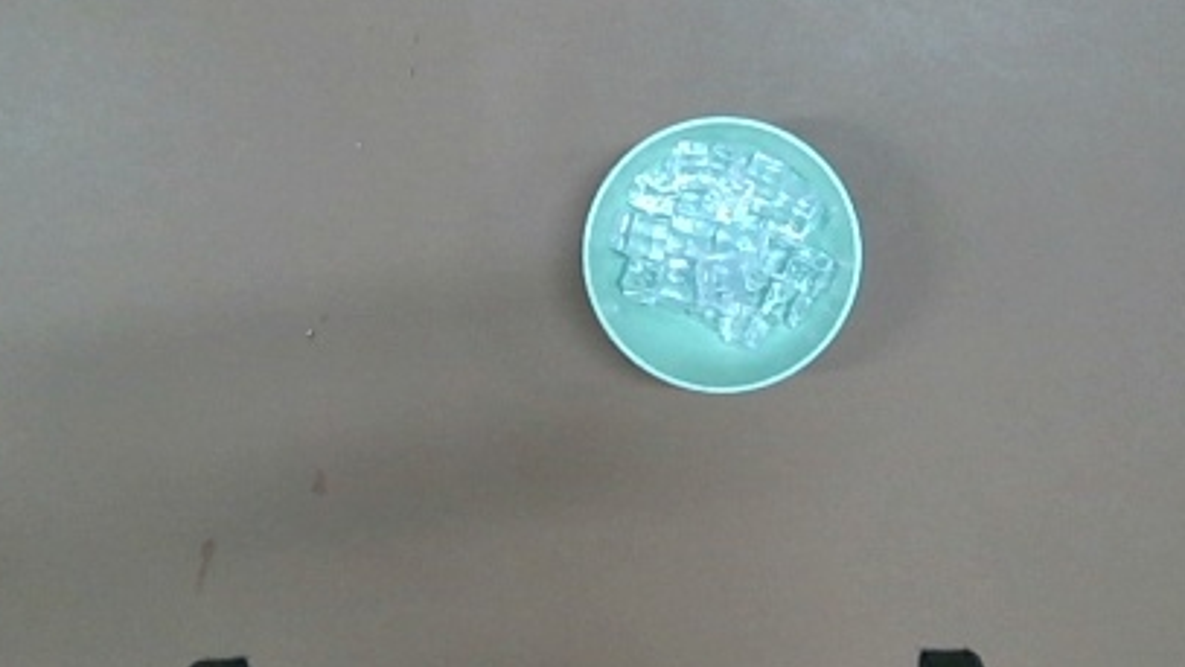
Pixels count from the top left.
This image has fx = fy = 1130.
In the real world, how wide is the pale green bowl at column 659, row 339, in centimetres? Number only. 13.5
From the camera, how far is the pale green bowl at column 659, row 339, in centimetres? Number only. 57.5
